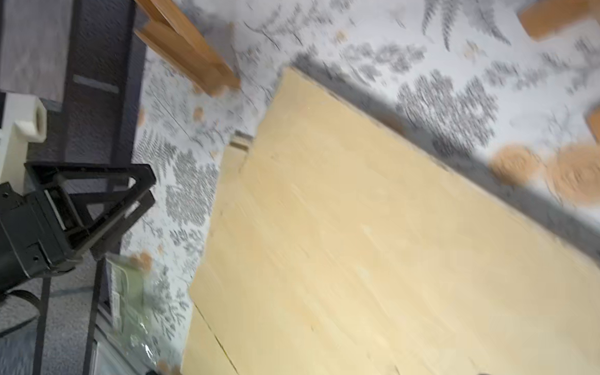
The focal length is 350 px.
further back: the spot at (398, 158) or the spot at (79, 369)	the spot at (79, 369)
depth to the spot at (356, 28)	13.6 inches
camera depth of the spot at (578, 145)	9.2 inches
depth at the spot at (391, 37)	12.7 inches
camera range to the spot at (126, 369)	22.9 inches
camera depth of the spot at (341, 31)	14.1 inches
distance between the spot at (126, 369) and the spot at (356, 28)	24.0 inches
